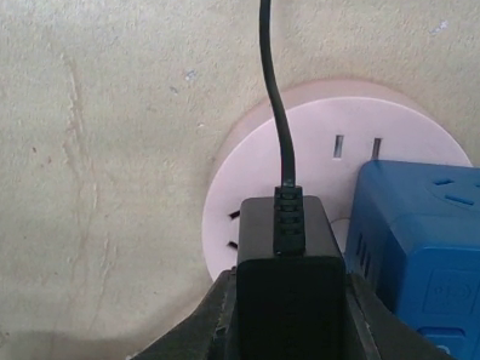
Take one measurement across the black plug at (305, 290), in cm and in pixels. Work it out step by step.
Real size ≈ 2.6 cm
Edge pixels: (236, 290), (344, 290)
Size in the image = 344 − 236 = 108 px
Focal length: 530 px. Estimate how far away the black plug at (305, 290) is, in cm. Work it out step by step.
Depth = focal length × real size / size in the image = 530 × 2.6 / 108 = 12.8 cm
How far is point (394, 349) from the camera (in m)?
0.092
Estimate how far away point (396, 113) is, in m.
0.183
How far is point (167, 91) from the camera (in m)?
0.190
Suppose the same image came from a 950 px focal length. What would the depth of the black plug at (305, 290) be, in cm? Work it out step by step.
Depth = focal length × real size / size in the image = 950 × 2.6 / 108 = 22.9 cm
